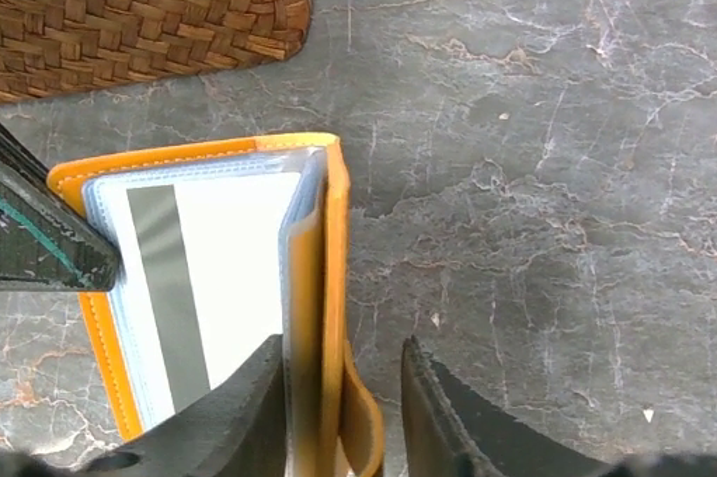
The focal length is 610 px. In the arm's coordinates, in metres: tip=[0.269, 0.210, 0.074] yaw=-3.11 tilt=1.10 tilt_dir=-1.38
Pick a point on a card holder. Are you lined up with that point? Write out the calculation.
Card holder: pixel (336, 424)
Where the gripper would land if it went straight down: (345, 346)
Offset right in the picture ≈ -0.003 m
Offset up in the picture ≈ -0.019 m
Picture right, in the arm's axes = (cos(yaw), sin(yaw)) = (cos(-3.11), sin(-3.11)) = (-1.000, -0.032)
Picture up, in the arm's axes = (-sin(yaw), cos(yaw)) = (0.032, -1.000)
Move = offset right × picture right + offset up × picture up = -0.003 × (-1.000, -0.032) + (-0.019) × (0.032, -1.000) = (0.002, 0.019) m
New position = tip + move = (0.269, 0.210) + (0.002, 0.019) = (0.271, 0.229) m
Length of the move = √(0.002² + 0.019²) = 0.019 m
Lined up (within 0.02 m)? 0.019 < 0.02, so yes
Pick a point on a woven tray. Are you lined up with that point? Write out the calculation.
Woven tray: pixel (51, 17)
Where the gripper would land if it went straight down: (345, 346)
Offset right in the picture ≈ -0.114 m
Offset up in the picture ≈ 0.120 m
Picture right, in the arm's axes = (cos(yaw), sin(yaw)) = (cos(-3.11), sin(-3.11)) = (-1.000, -0.032)
Picture up, in the arm's axes = (-sin(yaw), cos(yaw)) = (0.032, -1.000)
Move = offset right × picture right + offset up × picture up = -0.114 × (-1.000, -0.032) + 0.120 × (0.032, -1.000) = (0.118, -0.116) m
New position = tip + move = (0.269, 0.210) + (0.118, -0.116) = (0.387, 0.094) m
Length of the move = √(0.118² + (-0.116)²) = 0.165 m
Lined up (within 0.02 m)? 0.165 ≥ 0.02, so no
